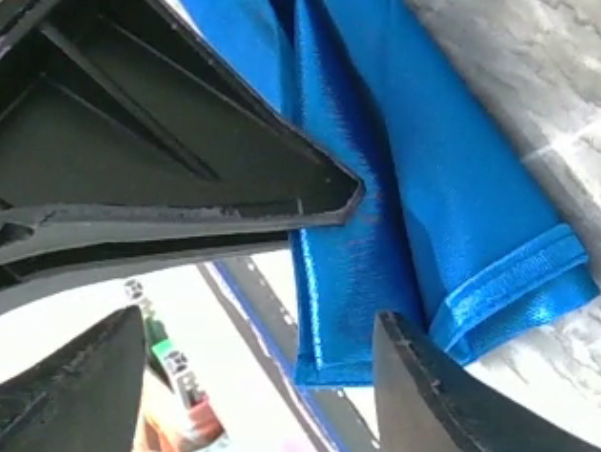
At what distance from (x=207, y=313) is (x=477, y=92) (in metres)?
0.472

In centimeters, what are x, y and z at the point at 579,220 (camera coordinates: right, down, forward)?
(5.8, -0.1, 15.9)

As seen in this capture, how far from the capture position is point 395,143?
17.6 cm

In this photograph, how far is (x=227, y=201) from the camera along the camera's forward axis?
6.40 inches

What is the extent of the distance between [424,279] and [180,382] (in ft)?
2.632

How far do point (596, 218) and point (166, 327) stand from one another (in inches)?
33.30

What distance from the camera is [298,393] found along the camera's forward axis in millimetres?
444

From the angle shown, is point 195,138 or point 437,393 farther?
point 195,138

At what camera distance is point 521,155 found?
0.165 m

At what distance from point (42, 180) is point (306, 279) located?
0.223 ft

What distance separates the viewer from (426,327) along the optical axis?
188 millimetres

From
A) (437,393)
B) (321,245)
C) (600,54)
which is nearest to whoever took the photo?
(437,393)

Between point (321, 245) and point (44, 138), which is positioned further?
point (321, 245)

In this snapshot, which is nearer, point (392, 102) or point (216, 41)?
point (392, 102)

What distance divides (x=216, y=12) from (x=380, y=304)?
104 millimetres

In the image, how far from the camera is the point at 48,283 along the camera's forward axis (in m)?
0.171

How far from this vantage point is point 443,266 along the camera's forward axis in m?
0.171

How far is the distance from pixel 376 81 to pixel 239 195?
43 millimetres

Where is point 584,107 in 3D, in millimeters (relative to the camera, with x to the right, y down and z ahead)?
(53, -22, 142)

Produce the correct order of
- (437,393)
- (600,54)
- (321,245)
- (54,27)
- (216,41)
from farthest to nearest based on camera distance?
(216,41)
(321,245)
(54,27)
(600,54)
(437,393)

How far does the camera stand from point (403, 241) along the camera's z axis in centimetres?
18.7

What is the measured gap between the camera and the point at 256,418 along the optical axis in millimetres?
648

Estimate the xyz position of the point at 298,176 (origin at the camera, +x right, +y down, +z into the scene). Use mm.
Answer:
(-1, -11, 171)
